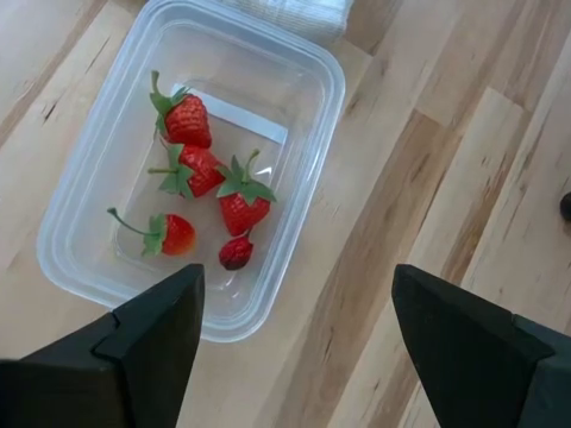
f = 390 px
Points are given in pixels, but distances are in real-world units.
measured distance pixel (211, 108) to pixel (69, 228) = 0.120m
far object pixel (565, 119) vs pixel (292, 398) = Pixel (565, 119)
pixel (60, 194)-pixel (52, 106) closer to camera = Pixel (60, 194)
pixel (211, 108) z distance from camera = 0.261m
Euclidean pixel (60, 194)–pixel (292, 398) = 0.184m
